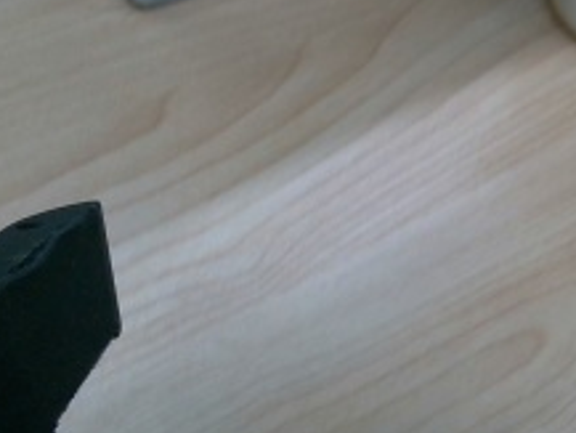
<question>Quick one: point 22,49 or point 240,189, which is farther out from the camera?</question>
<answer>point 22,49</answer>
<question>Quick one: point 415,205 or point 293,51, which is farther out from the camera?</question>
<answer>point 293,51</answer>
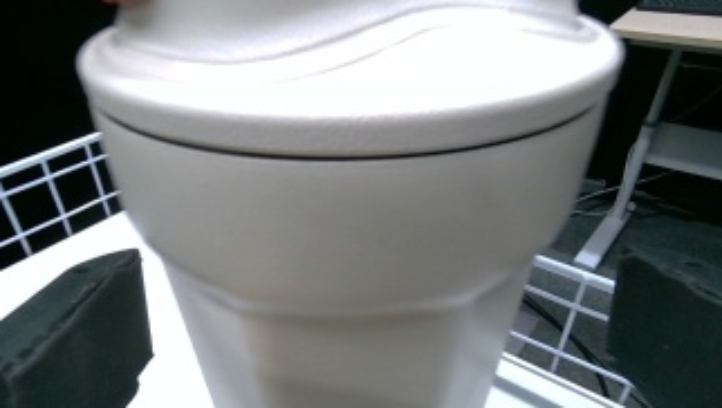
<question>Quick one: point 678,45 or point 615,234, which is farther out from the camera?</question>
<answer>point 615,234</answer>
<question>Quick one: point 494,391 or point 628,97, which is farther out from the camera?</question>
<answer>point 628,97</answer>
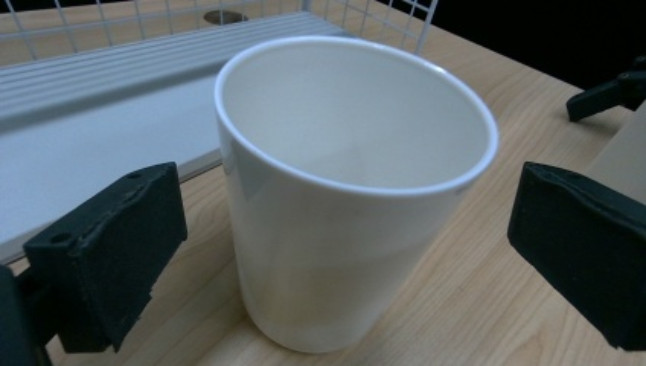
<question>Quick one: point 377,122 or the white empty cup @ 342,199, which is farther out from the camera?</question>
<answer>point 377,122</answer>
<question>Quick one: point 249,310 or point 477,49, which is farther out from the camera?</question>
<answer>point 477,49</answer>
